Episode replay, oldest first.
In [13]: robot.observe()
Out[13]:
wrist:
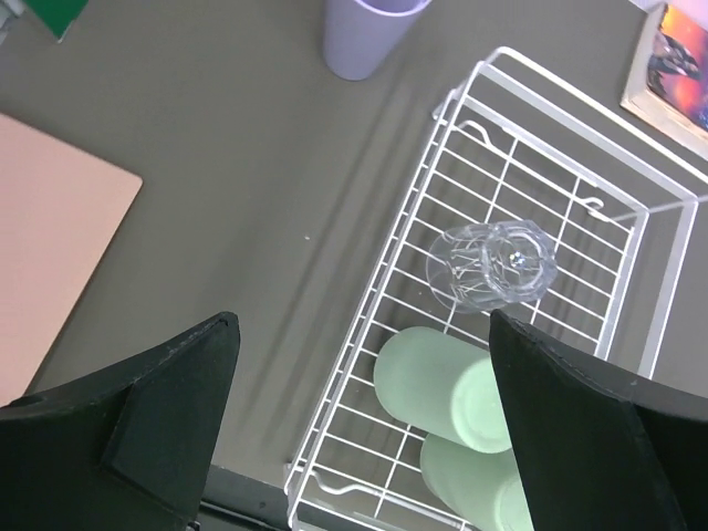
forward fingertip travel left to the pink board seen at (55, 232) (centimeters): 17
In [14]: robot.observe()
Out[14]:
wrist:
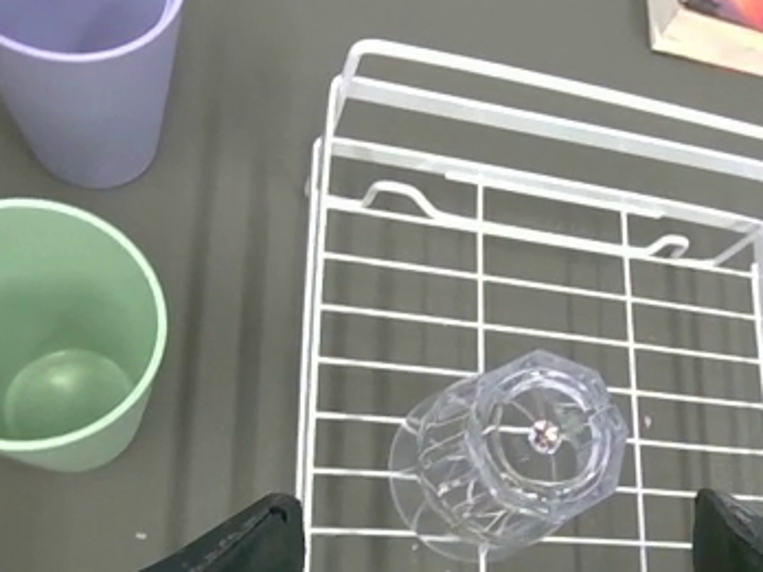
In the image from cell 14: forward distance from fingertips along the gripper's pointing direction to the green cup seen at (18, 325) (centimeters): 18
